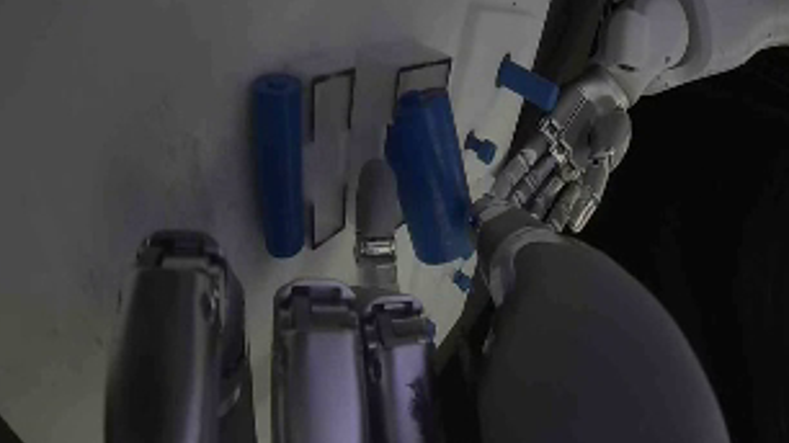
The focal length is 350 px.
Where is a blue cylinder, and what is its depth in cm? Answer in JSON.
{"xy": [274, 96], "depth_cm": 8.7}
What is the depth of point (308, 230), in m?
0.123
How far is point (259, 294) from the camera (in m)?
0.126
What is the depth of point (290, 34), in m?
0.092
